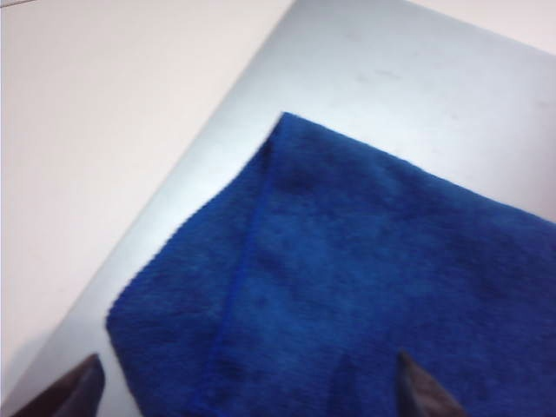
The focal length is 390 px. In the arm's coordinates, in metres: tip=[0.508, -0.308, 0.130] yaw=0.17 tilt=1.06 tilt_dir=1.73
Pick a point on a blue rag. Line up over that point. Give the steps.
Blue rag: at (336, 258)
Going straight down, the gripper lands at: (252, 392)
Error right in the picture ≈ 0.031 m
Error up in the picture ≈ 0.050 m
Picture right, in the arm's axes = (cos(yaw), sin(yaw)) = (cos(0.17), sin(0.17)) = (0.986, 0.169)
Picture up, in the arm's axes = (-sin(yaw), cos(yaw)) = (-0.169, 0.986)
Move = error right × picture right + error up × picture up = 0.031 × (0.986, 0.169) + 0.050 × (-0.169, 0.986) = (0.022, 0.055) m
New position = tip + move = (0.508, -0.308) + (0.022, 0.055) = (0.530, -0.253) m
Length of the move = √(0.022² + 0.055²) = 0.059 m
Lined up already (within 0.02 m)? 0.059 ≥ 0.02, so no
